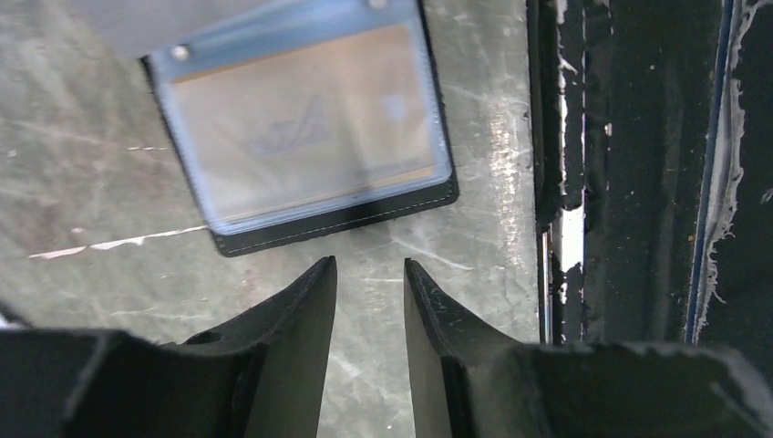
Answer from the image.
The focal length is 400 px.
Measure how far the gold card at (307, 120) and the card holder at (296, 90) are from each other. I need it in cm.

1.1 cm

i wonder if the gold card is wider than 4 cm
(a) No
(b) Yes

b

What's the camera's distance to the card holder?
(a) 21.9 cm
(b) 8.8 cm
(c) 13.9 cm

c

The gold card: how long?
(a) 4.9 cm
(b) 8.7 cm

b

